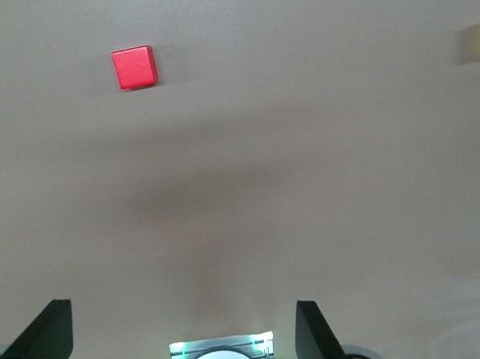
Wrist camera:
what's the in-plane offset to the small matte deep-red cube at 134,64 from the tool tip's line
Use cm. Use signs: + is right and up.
[-8.8, 16.7]
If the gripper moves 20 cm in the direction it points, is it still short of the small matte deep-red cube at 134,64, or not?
yes
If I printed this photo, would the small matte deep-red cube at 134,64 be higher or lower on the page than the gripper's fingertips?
higher
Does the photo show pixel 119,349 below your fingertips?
yes
